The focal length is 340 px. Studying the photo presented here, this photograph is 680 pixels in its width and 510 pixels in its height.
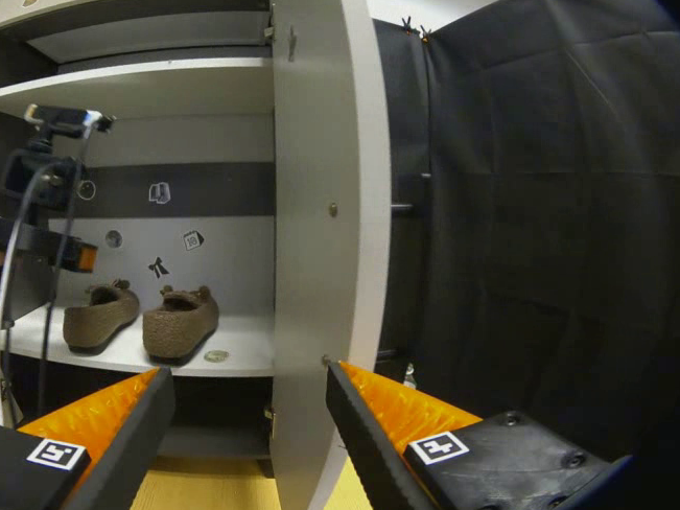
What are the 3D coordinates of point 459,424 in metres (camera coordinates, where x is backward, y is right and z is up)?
(-0.092, 0.043, -0.062)

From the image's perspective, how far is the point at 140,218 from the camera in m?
0.592

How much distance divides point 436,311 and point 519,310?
1.204ft

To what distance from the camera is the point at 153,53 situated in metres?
0.495

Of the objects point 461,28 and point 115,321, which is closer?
point 115,321

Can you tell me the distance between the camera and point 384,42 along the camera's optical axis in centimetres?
105.4

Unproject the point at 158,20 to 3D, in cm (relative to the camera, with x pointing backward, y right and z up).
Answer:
(-37.0, -27.6, 45.6)

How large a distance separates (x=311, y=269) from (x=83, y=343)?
1.296 ft

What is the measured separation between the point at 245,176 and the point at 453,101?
865 mm

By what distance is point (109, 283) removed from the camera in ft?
1.956

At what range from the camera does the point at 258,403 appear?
22.87 inches

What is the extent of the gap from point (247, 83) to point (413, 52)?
1030 mm

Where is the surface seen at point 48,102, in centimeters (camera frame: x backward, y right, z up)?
(-32.7, -45.2, 27.8)

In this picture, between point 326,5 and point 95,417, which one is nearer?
point 95,417

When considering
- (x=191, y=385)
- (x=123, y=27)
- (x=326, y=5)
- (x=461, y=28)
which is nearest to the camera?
(x=326, y=5)

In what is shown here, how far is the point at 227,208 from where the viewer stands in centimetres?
64.2

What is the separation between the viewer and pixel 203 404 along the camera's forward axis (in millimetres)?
549

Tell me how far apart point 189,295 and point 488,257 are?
0.888 metres

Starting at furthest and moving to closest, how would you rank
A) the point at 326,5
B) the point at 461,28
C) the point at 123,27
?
the point at 461,28
the point at 123,27
the point at 326,5

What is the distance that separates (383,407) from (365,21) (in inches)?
7.41

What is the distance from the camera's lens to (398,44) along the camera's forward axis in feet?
3.528

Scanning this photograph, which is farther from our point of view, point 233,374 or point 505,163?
point 505,163

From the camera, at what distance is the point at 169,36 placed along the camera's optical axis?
0.443 m
